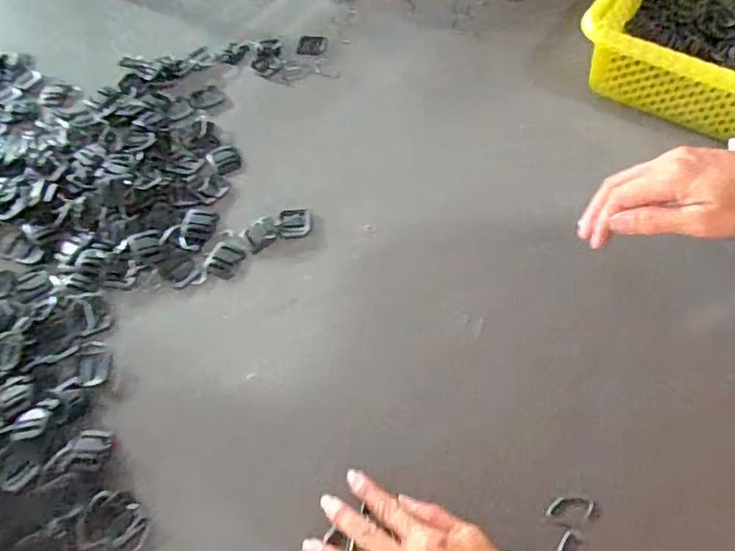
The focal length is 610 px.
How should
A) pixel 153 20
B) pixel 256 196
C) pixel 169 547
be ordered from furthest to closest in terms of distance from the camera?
pixel 153 20 → pixel 256 196 → pixel 169 547

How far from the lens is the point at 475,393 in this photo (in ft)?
1.640

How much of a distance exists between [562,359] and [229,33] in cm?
54.0

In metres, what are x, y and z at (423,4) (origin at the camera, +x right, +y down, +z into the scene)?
(0.070, -0.340, 0.760)

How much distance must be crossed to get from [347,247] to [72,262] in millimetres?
259

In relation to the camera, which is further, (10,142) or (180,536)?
(10,142)

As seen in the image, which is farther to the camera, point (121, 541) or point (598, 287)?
point (598, 287)

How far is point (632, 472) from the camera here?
1.499ft

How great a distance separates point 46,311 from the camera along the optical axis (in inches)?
21.42

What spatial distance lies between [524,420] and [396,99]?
1.260 feet

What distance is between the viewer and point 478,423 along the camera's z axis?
0.485 metres

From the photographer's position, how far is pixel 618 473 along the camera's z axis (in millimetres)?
457

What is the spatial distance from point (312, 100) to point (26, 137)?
31.1 centimetres

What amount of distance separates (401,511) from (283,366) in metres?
0.154

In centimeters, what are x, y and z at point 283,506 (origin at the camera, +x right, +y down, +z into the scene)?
(-6.2, 17.3, 45.2)

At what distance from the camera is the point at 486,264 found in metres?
0.563

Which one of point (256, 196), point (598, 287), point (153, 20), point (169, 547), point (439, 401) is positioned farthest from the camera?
point (153, 20)

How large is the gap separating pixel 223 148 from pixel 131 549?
0.393m

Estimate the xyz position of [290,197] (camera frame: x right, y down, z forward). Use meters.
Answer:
(-0.077, -0.078, 0.602)

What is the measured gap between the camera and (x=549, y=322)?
53.0 centimetres

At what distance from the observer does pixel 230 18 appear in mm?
754

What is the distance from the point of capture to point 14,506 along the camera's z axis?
449mm

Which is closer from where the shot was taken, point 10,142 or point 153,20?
point 10,142
